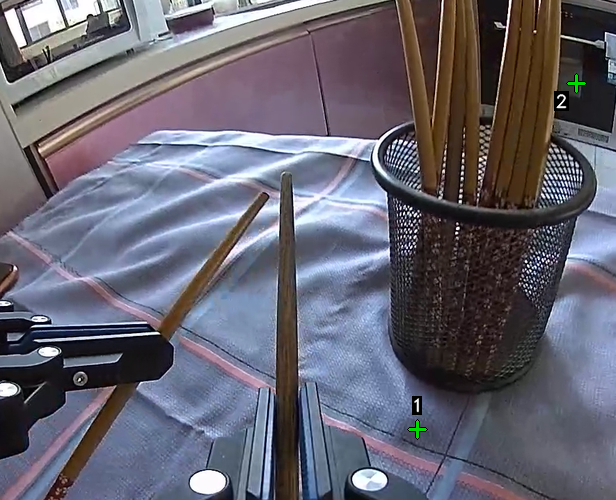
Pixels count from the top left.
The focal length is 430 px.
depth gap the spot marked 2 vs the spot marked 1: 1573 millimetres.
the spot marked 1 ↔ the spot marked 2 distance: 2257 millimetres.
